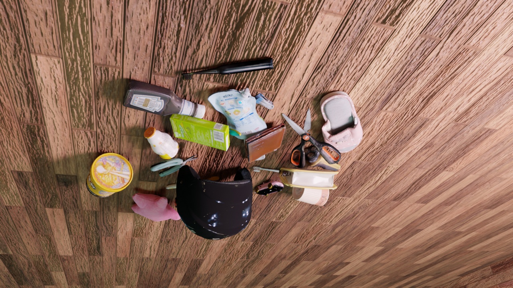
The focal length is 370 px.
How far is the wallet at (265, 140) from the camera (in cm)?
104.5
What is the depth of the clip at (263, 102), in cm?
95.3
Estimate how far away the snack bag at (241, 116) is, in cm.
96.5
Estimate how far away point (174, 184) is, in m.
1.254
